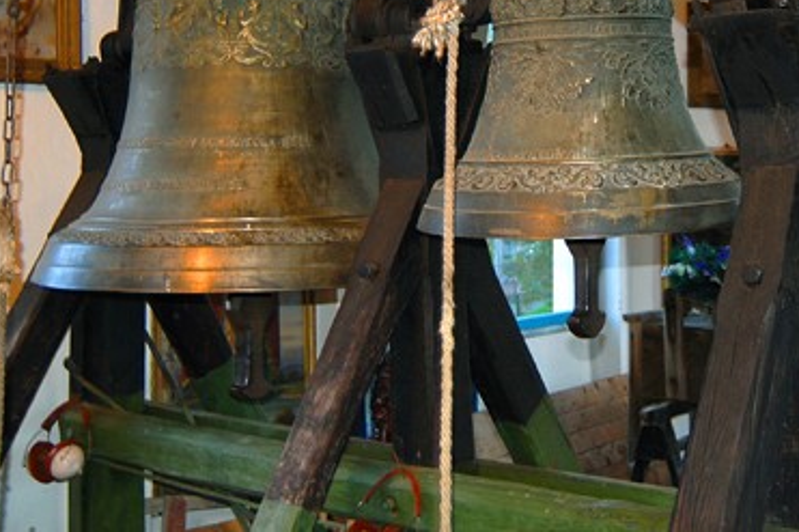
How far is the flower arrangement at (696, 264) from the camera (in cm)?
484.8
